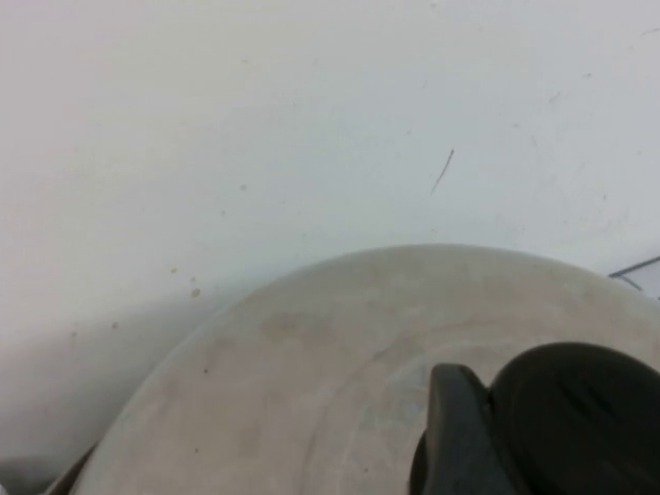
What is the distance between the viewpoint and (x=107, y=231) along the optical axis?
28.5 centimetres

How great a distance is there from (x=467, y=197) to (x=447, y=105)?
0.245 feet

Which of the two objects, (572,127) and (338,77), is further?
(572,127)

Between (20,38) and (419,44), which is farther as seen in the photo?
(419,44)

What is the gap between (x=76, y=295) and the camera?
30.0 centimetres

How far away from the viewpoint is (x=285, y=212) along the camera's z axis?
1.063 feet

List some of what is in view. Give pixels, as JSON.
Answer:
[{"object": "knob", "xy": [579, 424]}, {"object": "lid", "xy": [307, 382]}]

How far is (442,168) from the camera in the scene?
1.168ft

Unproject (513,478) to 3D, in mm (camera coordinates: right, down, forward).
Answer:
(22, 28, 76)

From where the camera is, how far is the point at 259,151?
292 millimetres

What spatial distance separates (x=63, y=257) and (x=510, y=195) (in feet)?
0.87

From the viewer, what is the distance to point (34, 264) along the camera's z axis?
0.915 feet

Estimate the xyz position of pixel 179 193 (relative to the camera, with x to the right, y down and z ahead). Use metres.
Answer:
(-0.069, -0.025, 0.288)

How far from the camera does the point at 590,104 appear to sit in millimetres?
378

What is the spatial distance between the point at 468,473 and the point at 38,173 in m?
0.23

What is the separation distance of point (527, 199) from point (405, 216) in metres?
0.10

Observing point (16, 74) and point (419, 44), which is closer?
point (16, 74)

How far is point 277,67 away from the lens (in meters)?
0.27
